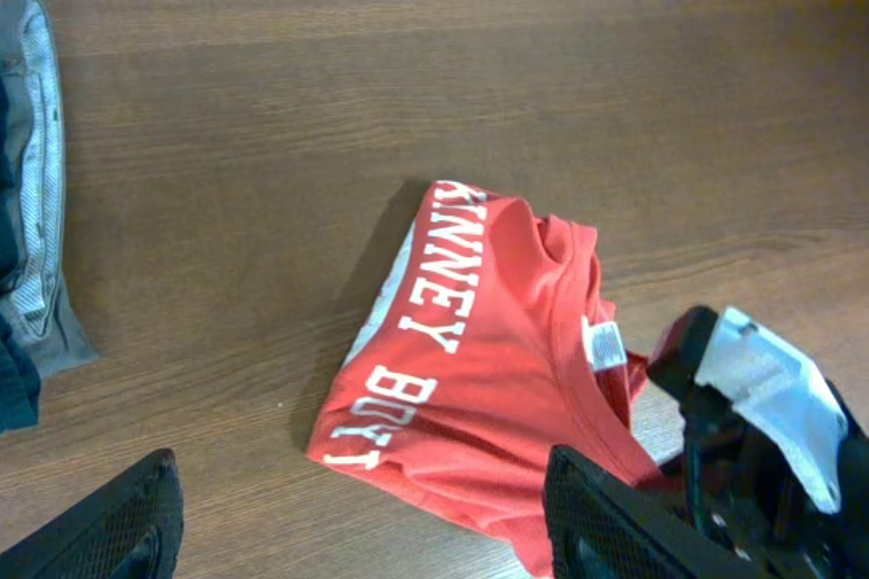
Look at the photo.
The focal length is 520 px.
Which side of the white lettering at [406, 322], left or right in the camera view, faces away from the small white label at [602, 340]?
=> Left.
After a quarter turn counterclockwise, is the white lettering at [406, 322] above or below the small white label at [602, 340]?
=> Below.
